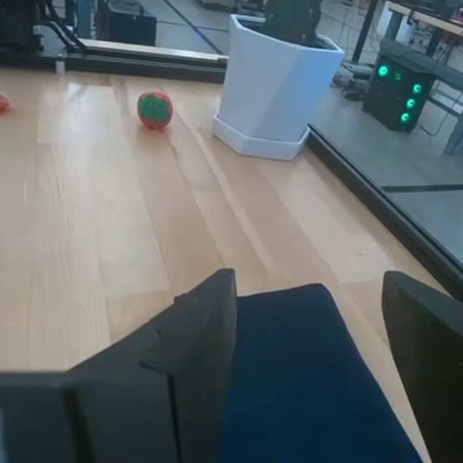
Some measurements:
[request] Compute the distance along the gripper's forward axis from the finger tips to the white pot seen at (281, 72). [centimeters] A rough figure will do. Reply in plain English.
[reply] The remaining forward travel before the fingers are even with the white pot seen at (281, 72) is 40 cm.
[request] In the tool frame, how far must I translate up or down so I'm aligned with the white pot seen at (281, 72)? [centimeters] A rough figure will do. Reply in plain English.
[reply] For the arm to point straight at the white pot seen at (281, 72), its up/down shift in the end effector's frame is 6 cm up.
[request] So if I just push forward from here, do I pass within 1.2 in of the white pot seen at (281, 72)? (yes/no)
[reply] No.
